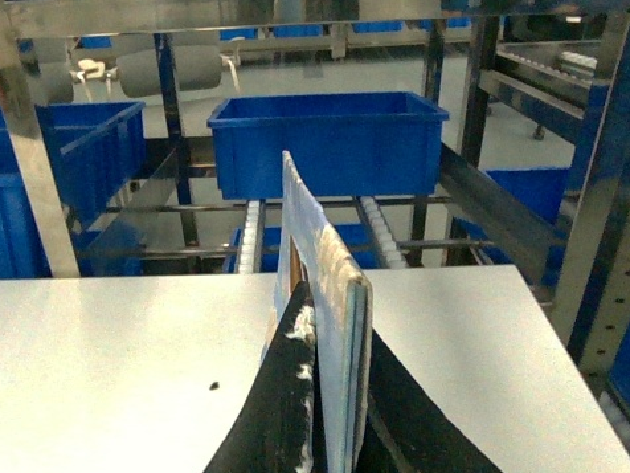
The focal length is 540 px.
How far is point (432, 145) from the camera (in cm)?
105.2
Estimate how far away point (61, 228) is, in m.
0.666
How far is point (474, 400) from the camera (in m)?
0.500
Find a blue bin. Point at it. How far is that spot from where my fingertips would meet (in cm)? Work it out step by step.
Where the fingertips would meet: at (315, 302), depth ≈ 10.0 cm
Blue bin: at (367, 143), depth ≈ 103.9 cm
Ahead = object depth − fingertip depth = 103.9 − 10.0 = 93.9 cm
Right of the fingertips ≈ 18.2 cm
Down from the fingertips ≈ -9.6 cm
Distance = √(ahead² + right² + down²) = √(93.9² + 18.2² + (-9.6)²) = 96.1 cm
